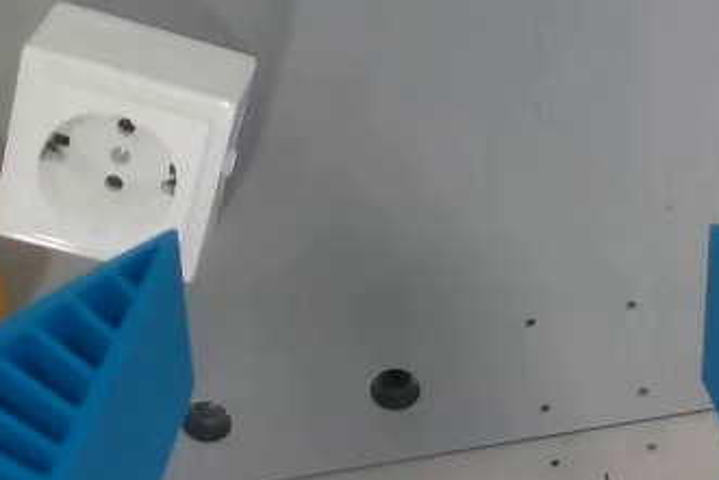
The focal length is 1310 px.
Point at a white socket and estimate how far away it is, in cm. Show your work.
Position in the image: (127, 111)
Opposite edges: (92, 257), (147, 27)
Apparent size = √((147 - 92)² + (257 - 27)²) = 236 px
Actual size ≈ 7.3 cm
Distance = focal length · actual size / apparent size = 1310 · 7.3 / 236 = 40.5 cm
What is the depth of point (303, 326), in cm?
46.2
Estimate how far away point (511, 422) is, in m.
0.480
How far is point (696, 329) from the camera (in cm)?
46.5
